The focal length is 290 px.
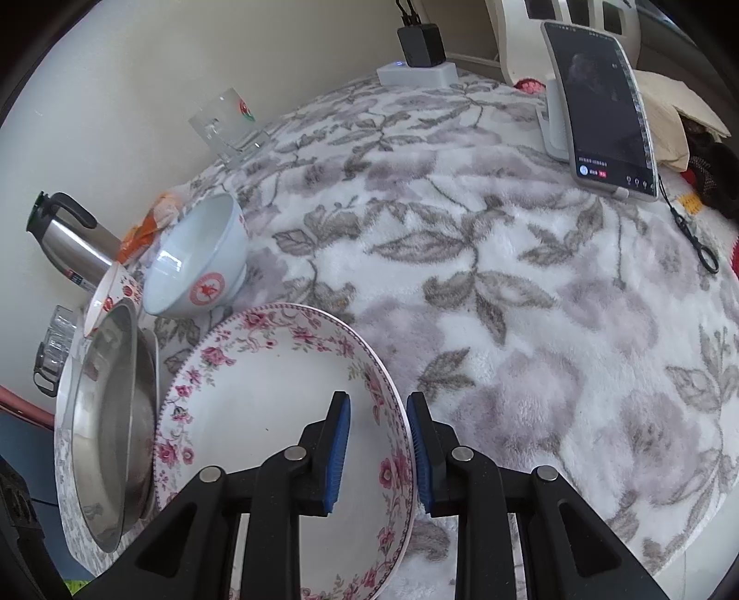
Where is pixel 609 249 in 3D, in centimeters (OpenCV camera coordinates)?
(14.1, -4.6, 12.3)

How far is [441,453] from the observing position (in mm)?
81

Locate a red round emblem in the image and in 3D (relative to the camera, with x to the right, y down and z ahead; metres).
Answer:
(207,289), at (-0.110, -0.024, 0.163)

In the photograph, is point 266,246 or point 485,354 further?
point 266,246

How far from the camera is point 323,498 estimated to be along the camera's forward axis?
2.59 inches

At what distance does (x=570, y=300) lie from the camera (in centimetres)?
12.3

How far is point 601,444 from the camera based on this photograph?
0.091 metres

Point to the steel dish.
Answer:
(115,415)

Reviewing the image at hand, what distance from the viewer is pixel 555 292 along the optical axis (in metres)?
0.127

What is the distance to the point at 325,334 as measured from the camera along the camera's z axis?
0.462 ft

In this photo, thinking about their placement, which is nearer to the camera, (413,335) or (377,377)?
(377,377)

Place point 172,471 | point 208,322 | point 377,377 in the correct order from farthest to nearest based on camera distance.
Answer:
1. point 208,322
2. point 172,471
3. point 377,377

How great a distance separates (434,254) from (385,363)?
6.9 cm

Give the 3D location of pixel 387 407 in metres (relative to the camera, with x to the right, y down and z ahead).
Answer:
(0.005, 0.034, 0.113)

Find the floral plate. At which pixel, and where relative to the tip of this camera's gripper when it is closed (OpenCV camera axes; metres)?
[268,406], offset (-0.064, 0.011, 0.025)

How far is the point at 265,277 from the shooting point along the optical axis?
0.203m

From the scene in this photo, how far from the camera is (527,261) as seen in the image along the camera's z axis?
5.48 inches

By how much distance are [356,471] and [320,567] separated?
0.059m

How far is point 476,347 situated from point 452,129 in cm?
21.1

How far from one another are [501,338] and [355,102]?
0.377m
